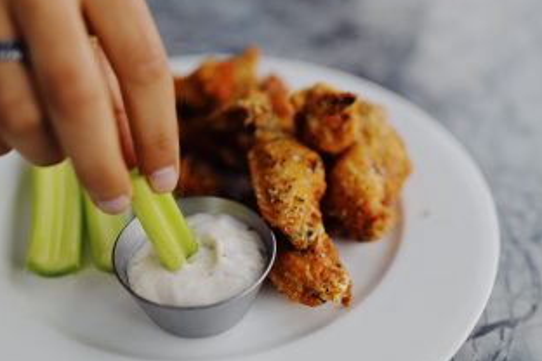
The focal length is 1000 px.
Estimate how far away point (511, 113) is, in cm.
58.3
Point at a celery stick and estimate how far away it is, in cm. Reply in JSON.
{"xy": [54, 221], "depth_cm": 43.8}
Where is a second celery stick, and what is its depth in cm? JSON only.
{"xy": [158, 224], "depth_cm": 38.5}
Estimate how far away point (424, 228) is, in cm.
44.7
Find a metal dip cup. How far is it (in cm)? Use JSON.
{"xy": [202, 313], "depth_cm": 38.3}
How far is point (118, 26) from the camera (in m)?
0.331
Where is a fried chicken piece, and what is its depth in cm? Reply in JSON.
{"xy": [367, 179], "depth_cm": 44.0}
